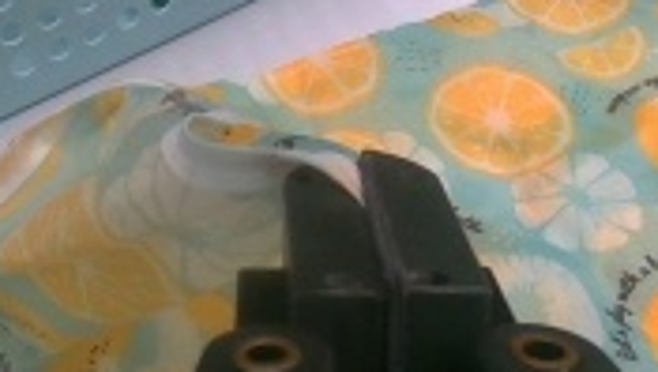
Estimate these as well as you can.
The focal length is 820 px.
Question: Judge whether point [629, 95] lies more than 70 centimetres away from the camera. Return a boolean.
Answer: false

Question: Judge whether the bag at pixel [652, 216] lies more than 50 centimetres away from the camera. Return a boolean.
Answer: false

Question: Judge whether point [573, 231] lies more than 60 centimetres away from the camera. Return a boolean.
Answer: false

Question: Judge whether point [47, 58] lies more than 10 centimetres away from the camera. Return a boolean.
Answer: true

